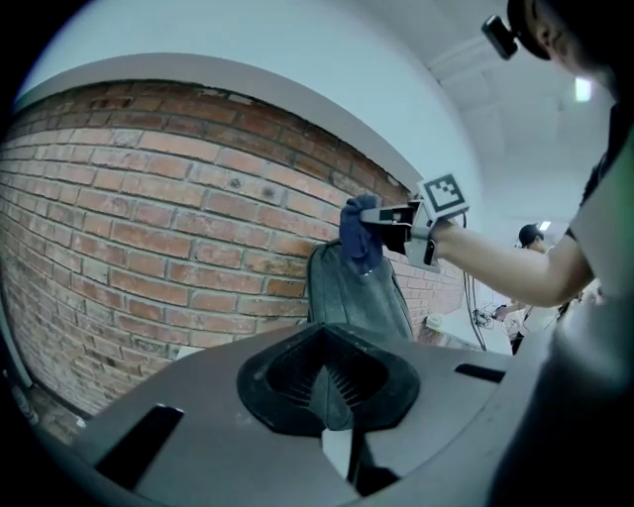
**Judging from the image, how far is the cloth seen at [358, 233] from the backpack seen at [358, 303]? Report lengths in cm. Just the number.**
14.7

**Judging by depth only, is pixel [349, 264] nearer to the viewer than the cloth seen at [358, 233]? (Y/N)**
N

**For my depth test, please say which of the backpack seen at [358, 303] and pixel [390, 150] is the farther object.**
pixel [390, 150]

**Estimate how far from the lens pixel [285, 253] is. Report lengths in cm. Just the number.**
38.7

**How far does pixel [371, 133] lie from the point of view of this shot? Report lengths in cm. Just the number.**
32.6

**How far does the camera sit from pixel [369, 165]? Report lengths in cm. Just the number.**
49.3

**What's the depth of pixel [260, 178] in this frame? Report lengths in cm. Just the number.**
33.8

